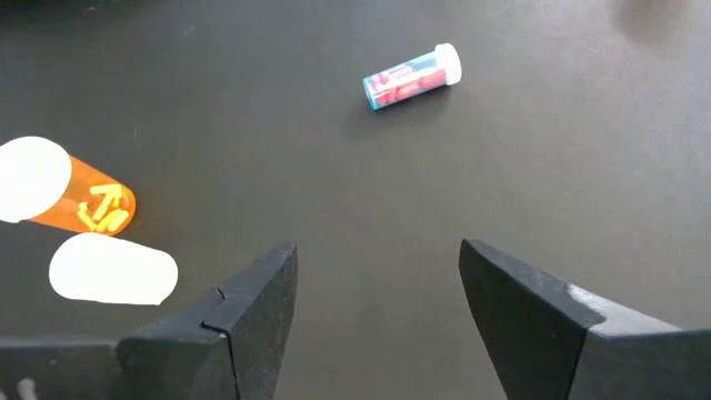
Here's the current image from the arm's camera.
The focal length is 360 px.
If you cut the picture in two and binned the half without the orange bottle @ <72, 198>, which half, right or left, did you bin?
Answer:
right
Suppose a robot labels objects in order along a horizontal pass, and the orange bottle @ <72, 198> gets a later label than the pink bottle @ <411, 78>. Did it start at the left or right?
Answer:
right
